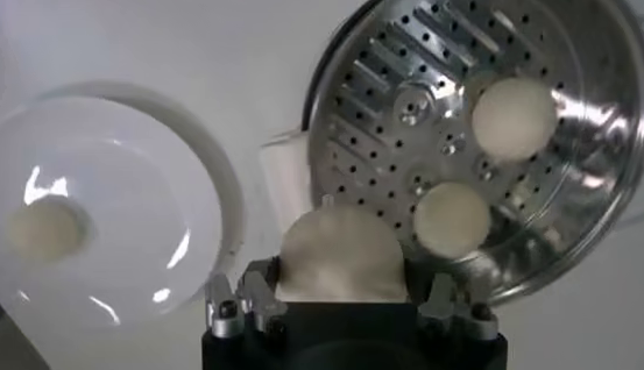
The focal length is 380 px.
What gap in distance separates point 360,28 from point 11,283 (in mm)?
569

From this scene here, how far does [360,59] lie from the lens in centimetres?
34.3

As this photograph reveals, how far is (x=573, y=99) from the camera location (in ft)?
1.23

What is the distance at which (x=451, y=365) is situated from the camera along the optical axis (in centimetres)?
13.3

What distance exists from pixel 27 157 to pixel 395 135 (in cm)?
44.7

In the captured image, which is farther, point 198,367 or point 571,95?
point 198,367

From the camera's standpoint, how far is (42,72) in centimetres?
44.7

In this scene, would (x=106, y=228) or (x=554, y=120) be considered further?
(x=106, y=228)

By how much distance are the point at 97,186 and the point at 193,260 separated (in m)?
0.16

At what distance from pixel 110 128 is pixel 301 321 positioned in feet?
1.36

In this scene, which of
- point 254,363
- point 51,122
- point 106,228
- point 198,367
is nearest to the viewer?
point 254,363

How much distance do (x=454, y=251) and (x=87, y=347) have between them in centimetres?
55.9

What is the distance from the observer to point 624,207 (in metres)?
0.34

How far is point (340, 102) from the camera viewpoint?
13.98 inches

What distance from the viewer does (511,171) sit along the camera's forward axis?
394 millimetres

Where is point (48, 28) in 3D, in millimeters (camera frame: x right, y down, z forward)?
(-315, -180, 433)

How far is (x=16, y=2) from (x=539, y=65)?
1.845 ft

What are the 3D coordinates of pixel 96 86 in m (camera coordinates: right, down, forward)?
(-0.275, -0.120, 0.460)

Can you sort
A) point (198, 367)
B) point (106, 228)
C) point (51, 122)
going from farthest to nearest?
point (198, 367) > point (106, 228) > point (51, 122)

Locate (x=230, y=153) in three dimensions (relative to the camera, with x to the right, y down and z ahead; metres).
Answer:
(-0.122, -0.043, 0.506)

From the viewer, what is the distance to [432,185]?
39.1 centimetres

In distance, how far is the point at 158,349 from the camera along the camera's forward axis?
23.59 inches

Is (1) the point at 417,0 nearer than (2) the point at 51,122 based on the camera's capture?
Yes
